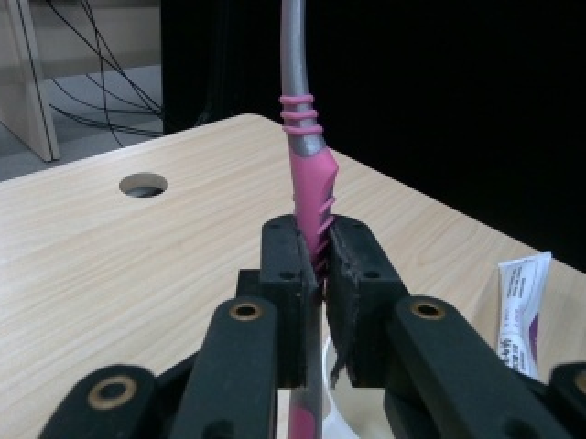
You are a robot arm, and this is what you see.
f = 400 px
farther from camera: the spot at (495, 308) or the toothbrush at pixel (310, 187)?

spot at (495, 308)

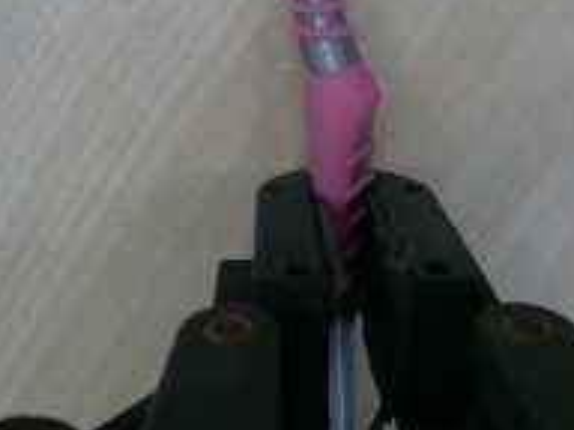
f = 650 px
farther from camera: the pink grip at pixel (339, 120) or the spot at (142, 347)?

spot at (142, 347)

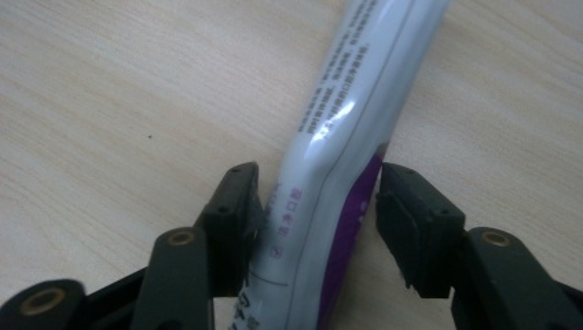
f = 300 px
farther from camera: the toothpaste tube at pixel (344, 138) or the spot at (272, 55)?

spot at (272, 55)

